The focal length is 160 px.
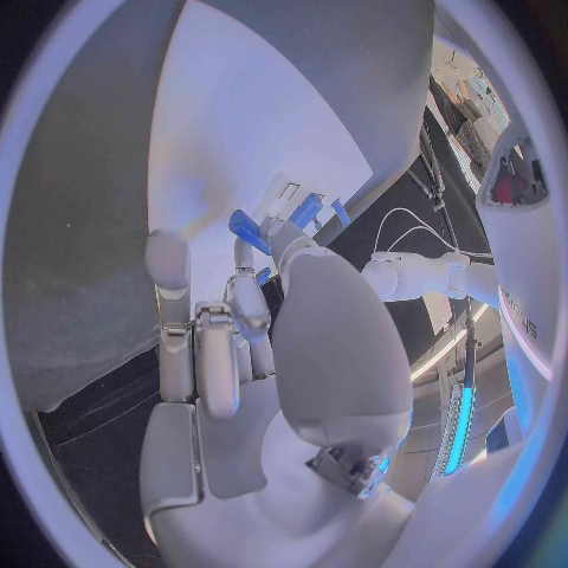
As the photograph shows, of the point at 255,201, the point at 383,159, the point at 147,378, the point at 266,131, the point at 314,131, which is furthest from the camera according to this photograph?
the point at 147,378

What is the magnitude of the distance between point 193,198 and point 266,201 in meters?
0.080

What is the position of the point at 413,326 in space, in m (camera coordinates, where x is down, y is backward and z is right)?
(0.234, -0.851, 0.923)

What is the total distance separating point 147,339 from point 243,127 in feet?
1.091

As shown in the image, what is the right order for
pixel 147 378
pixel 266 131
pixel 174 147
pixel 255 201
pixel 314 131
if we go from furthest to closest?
pixel 147 378 > pixel 255 201 > pixel 314 131 > pixel 266 131 > pixel 174 147

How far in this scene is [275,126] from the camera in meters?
0.089

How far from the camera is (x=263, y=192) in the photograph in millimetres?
144

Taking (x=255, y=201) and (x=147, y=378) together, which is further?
(x=147, y=378)

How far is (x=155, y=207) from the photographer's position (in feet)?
0.268

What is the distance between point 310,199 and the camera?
0.170m

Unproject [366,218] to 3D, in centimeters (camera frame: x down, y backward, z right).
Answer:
(-25.0, -67.5, 41.9)

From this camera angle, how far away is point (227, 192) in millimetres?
116

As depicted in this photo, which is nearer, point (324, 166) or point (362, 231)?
point (324, 166)

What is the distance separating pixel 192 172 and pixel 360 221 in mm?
783

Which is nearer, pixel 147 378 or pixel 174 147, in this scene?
pixel 174 147

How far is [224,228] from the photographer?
154 mm

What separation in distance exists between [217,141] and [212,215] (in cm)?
5.9

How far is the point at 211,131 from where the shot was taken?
0.069 meters

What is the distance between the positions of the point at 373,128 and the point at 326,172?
0.082 meters

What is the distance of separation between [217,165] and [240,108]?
0.034 meters

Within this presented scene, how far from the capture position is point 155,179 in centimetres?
6.8

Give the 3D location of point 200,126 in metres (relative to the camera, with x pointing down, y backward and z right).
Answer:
(-0.066, -0.062, -0.041)

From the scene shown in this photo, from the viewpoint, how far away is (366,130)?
143mm
